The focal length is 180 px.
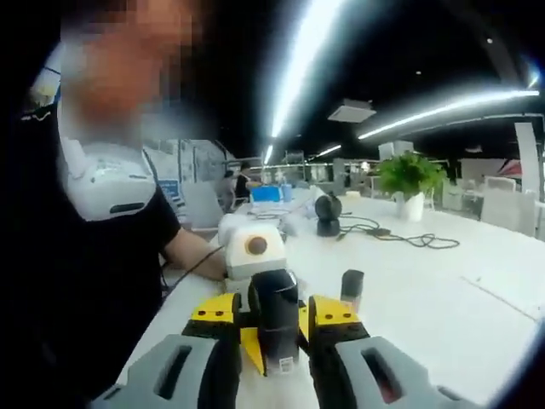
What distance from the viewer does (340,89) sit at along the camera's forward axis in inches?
105.83

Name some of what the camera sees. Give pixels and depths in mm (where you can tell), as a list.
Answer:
- bottle (277, 328): 98 mm
- person (101, 256)
- potted plant (409, 174): 594 mm

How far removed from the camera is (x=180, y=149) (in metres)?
2.707

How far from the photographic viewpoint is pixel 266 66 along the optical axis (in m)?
2.035

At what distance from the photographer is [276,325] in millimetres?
97

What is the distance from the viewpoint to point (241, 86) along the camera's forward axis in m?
2.553

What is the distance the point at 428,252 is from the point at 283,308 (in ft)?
1.511

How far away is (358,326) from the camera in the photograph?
64 mm

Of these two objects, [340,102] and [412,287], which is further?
[340,102]

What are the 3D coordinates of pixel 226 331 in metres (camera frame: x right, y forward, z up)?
(-0.024, 0.064, -0.053)

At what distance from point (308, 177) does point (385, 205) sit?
4698 millimetres

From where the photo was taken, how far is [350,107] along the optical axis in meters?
3.096

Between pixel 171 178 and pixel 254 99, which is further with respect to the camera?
pixel 254 99

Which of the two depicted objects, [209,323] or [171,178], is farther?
[171,178]

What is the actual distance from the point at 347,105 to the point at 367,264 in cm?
367.0

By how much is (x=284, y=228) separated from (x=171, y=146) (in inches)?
107.26

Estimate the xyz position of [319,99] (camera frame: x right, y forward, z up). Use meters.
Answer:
(0.808, 3.174, 2.289)

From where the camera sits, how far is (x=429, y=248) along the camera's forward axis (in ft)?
1.199
